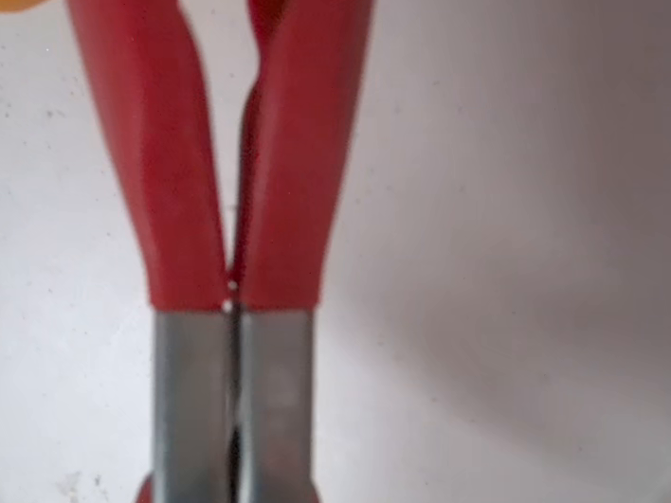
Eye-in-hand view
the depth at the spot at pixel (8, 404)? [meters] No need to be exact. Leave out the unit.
0.15
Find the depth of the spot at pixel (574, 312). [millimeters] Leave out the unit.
119
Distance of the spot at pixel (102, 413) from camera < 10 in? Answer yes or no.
Yes.
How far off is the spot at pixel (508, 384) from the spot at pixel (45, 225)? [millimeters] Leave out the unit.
99
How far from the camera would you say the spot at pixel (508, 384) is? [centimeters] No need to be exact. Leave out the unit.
12
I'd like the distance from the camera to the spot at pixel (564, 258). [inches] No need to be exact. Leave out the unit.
5
